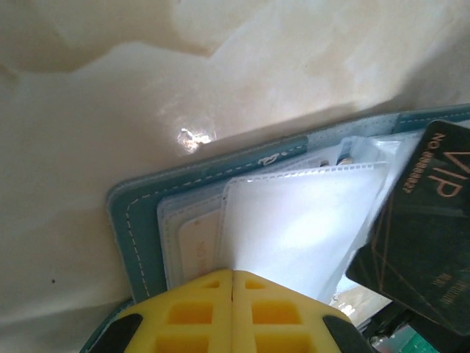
In the plane normal to the approach direction, the tool must move to align with the pale card near (x=197, y=254) by 1.0 centimetres to the left and 1.9 centimetres up.
The camera's distance to the pale card near (x=197, y=254) comes out to 7.9 centimetres.
